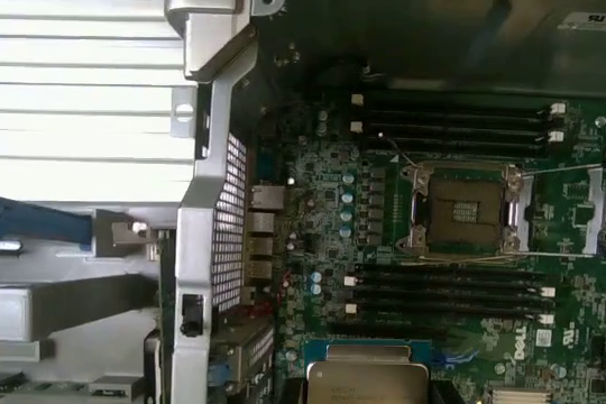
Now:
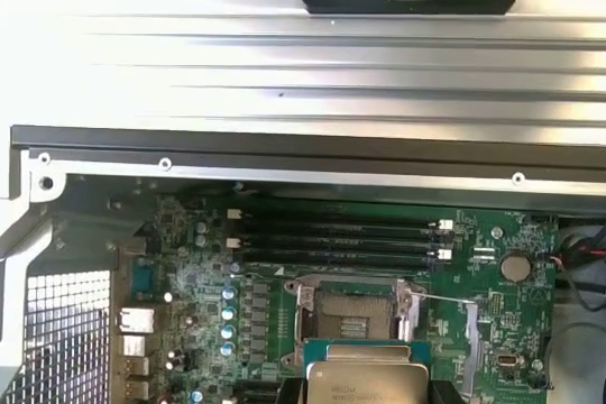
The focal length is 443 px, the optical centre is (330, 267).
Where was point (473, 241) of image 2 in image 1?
[577, 130]
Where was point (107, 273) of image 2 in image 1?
[245, 148]
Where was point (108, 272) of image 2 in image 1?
[245, 148]
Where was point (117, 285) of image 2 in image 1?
[249, 163]
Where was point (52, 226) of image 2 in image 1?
[257, 50]
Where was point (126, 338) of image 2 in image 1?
[256, 214]
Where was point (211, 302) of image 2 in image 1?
[329, 189]
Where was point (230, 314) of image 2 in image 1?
[350, 198]
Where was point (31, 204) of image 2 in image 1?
[252, 19]
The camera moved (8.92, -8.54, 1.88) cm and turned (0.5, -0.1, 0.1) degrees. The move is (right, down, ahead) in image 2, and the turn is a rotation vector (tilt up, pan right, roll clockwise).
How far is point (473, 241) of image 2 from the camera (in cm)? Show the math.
In image 1: (577, 130)
Lens distortion: small
Corrected for the turn = (577, 130) rotated by (-0.5, 0.1, -0.1) degrees = (577, 134)
Shift in y = 134 - 241 = -107 px
Pixels from centre = 134 - 267 = -133 px
Depth = (focal length * move down - pixels from centre * move ahead) / shift = (443 * (-8.54) - (-133) * 1.88) / (-107) = (-3783.22 - (-250.04)) / (-107) = -3533.18 / (-107) = 33.0 cm
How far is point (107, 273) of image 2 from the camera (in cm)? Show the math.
In image 1: (245, 148)
Lens distortion: small
Corrected for the turn = (245, 148) rotated by (-0.5, 0.1, -0.1) degrees = (246, 152)
Shift in x = 246 - 107 = 139 px
Pixels from centre = 246 - 330 = -84 px
Depth = (focal length * move right - pixels from centre * move ahead) / shift = (443 * 8.92 - (-84) * 1.88) / 139 = (3951.56 - (-157.92)) / 139 = 4109.48 / 139 = 29.6 cm
